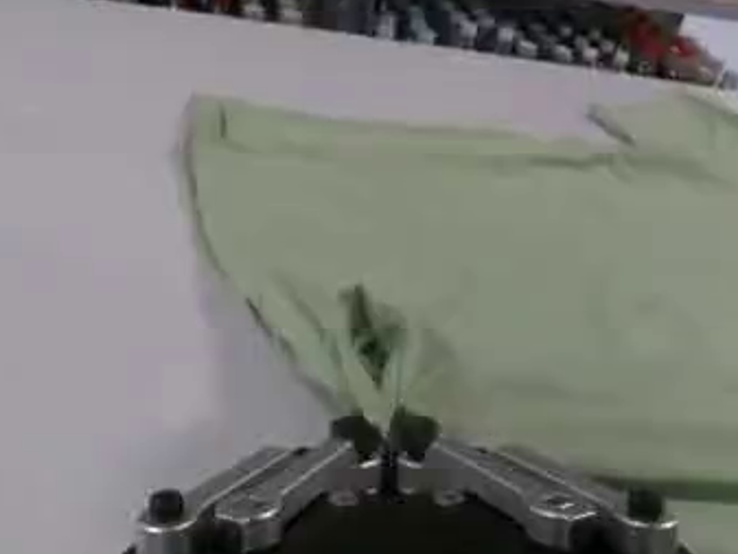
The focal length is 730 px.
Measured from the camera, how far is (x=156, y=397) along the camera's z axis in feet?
0.860

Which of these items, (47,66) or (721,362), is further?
(47,66)

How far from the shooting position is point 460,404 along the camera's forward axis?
0.892ft

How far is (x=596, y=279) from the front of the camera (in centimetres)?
38.6

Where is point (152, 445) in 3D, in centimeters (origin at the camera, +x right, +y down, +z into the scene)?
(-7.4, 5.7, 24.5)

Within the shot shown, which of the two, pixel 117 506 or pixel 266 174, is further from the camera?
pixel 266 174

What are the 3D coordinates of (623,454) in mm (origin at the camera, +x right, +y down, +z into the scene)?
(91, 64, 267)

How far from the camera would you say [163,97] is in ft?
1.493

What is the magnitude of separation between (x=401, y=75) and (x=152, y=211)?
29.3cm

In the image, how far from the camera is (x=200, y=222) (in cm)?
35.6

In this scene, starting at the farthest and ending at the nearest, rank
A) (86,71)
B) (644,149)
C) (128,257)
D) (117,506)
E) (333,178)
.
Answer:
(644,149) > (86,71) > (333,178) > (128,257) > (117,506)

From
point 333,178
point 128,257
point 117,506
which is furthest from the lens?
point 333,178

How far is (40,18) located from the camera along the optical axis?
1.682ft

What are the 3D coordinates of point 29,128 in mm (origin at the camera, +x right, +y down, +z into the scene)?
(-189, -83, 390)

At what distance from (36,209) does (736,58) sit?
2511mm

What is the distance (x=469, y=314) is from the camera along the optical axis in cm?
33.3

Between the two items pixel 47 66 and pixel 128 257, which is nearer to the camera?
pixel 128 257

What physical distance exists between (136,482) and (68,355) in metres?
0.064

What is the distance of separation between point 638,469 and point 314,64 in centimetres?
39.9

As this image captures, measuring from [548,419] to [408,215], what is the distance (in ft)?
0.513

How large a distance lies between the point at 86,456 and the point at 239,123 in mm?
249

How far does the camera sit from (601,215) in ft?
1.469

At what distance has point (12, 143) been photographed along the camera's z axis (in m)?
0.375
